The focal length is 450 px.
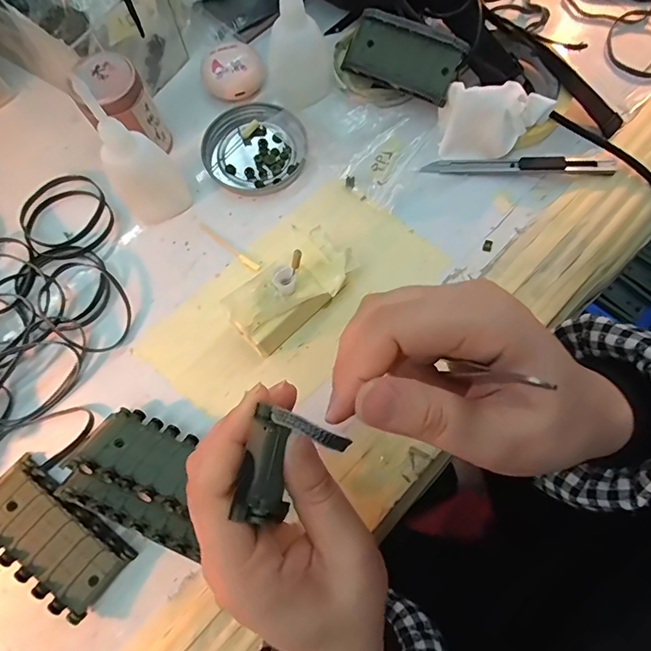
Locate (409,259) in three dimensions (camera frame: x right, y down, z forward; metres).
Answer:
(0.061, -0.048, 0.319)

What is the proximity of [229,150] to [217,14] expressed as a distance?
13.4cm

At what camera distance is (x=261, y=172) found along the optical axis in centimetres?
34.7

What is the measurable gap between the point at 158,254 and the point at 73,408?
119mm

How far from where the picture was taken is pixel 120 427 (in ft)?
0.905

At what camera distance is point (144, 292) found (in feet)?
1.060

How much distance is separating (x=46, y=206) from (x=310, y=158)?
0.202 meters

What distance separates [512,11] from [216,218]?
1.033ft

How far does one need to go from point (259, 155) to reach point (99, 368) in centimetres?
19.4

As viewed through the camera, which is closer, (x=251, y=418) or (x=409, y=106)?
(x=251, y=418)

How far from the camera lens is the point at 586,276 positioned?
307mm

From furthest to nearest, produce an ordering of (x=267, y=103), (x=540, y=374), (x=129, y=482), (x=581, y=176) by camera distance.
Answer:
(x=267, y=103)
(x=581, y=176)
(x=129, y=482)
(x=540, y=374)

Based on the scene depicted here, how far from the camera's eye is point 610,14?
1.230 feet

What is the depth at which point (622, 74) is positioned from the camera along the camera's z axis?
0.358 metres

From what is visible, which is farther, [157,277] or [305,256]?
[157,277]

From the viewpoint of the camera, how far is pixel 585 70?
1.089ft

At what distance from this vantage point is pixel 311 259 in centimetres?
28.7

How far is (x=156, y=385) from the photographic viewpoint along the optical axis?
302 mm

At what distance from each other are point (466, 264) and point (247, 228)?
161mm

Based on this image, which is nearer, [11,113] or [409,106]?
[409,106]

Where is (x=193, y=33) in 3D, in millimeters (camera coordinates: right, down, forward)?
(-110, -245, 385)

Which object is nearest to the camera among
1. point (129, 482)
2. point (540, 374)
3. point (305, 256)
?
point (540, 374)

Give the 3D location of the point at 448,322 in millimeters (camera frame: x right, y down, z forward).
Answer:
(44, -1, 155)
